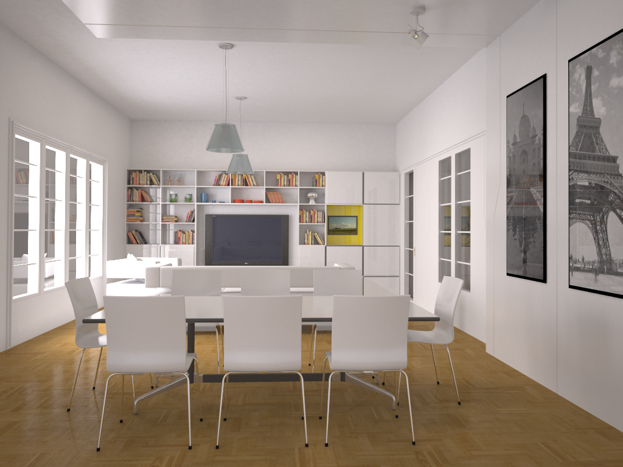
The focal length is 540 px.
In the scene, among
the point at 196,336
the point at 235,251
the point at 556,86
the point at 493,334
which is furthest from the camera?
the point at 235,251

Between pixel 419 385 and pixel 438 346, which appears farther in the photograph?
pixel 438 346

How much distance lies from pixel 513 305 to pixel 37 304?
5.49m

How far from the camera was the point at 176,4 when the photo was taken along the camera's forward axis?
15.8 feet

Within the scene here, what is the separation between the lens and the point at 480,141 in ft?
21.3

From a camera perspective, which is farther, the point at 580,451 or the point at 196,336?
the point at 196,336

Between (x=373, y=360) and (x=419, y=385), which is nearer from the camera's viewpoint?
(x=373, y=360)

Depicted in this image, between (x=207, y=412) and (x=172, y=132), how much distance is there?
26.0 feet

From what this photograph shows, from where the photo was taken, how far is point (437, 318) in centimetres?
372

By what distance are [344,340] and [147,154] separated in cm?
852

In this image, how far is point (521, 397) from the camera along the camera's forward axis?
426 cm

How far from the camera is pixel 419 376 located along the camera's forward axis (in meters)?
4.86

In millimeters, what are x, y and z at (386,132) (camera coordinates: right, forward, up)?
(1549, 11123, 1856)

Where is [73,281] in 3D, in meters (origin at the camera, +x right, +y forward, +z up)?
(-1.84, 4.18, -0.46)

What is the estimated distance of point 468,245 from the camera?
700 cm

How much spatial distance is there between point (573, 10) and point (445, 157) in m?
3.75

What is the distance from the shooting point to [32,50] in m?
6.44

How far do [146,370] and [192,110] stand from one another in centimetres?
743

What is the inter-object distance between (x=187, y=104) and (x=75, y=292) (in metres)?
5.93

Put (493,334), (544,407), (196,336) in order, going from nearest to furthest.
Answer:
1. (544,407)
2. (493,334)
3. (196,336)

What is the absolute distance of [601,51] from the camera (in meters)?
3.77

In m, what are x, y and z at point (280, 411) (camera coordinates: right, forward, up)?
(-0.23, 3.90, -1.37)

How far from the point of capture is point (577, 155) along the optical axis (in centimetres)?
407
